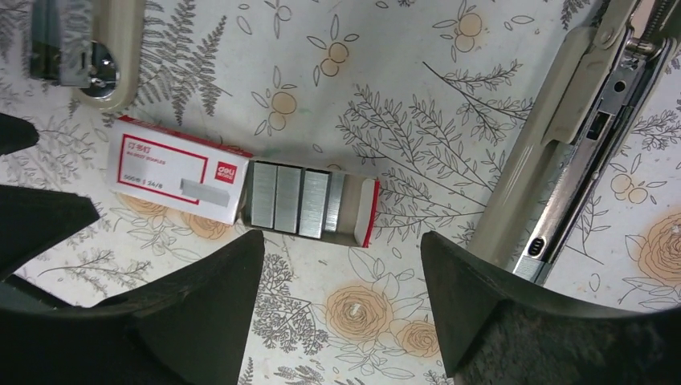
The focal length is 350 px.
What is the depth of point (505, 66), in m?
0.157
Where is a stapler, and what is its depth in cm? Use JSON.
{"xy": [613, 56], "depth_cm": 12.6}
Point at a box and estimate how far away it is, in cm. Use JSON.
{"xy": [181, 172], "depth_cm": 17.8}
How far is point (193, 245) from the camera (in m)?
0.210
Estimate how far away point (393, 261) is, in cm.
19.5
